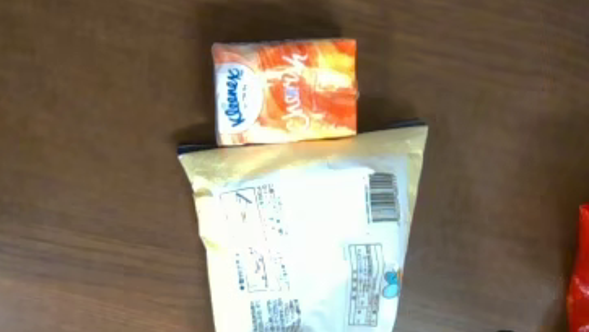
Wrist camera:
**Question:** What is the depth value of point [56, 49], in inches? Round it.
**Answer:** 11 inches

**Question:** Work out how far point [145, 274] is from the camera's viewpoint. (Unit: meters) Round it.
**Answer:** 0.31 meters

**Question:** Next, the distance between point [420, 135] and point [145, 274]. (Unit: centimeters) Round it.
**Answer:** 18 centimeters

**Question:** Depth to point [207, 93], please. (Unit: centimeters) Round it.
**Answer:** 30 centimeters

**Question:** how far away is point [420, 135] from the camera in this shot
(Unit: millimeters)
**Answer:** 295 millimeters

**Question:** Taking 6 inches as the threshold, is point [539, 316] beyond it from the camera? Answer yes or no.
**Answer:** yes

